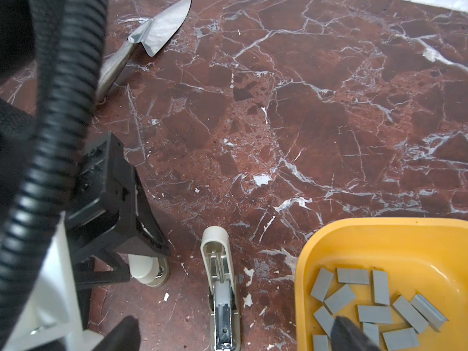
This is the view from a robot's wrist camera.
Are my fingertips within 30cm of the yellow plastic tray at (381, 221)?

yes

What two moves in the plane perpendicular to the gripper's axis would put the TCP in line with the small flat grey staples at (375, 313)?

right: 12.8cm and down: 9.8cm

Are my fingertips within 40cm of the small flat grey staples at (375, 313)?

yes

